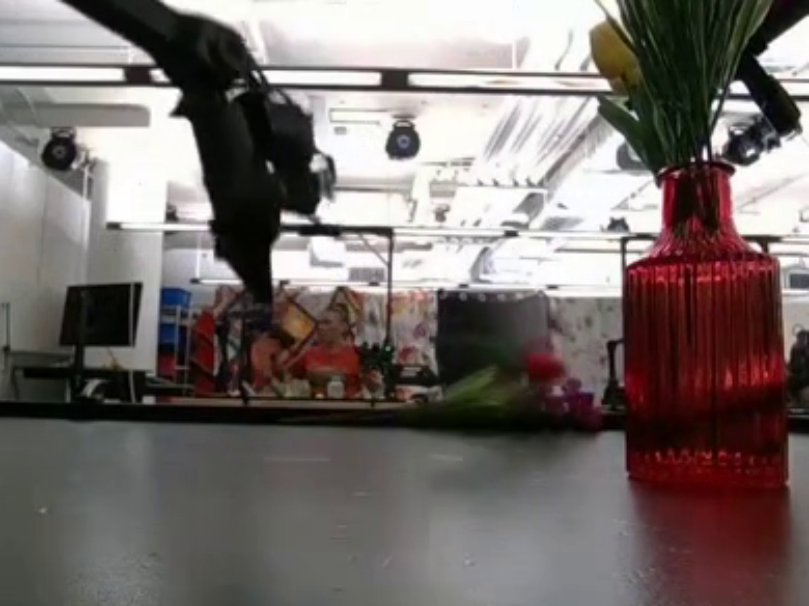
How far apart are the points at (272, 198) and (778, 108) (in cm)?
41.2
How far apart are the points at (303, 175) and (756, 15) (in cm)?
39.7
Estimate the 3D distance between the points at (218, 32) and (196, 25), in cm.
2.3
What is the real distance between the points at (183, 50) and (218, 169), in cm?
11.1
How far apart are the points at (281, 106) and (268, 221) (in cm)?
16.1
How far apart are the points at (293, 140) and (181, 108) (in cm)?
11.9
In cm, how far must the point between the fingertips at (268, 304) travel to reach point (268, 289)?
1.5
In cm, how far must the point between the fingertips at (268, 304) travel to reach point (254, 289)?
2.1
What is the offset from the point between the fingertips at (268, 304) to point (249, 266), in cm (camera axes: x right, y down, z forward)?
-1.6, -3.5, -1.2
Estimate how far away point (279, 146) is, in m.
0.705
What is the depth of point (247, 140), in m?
0.668
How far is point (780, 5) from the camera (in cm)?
49.4
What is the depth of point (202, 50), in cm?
63.6
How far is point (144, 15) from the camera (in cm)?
60.9
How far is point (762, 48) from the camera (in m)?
0.512
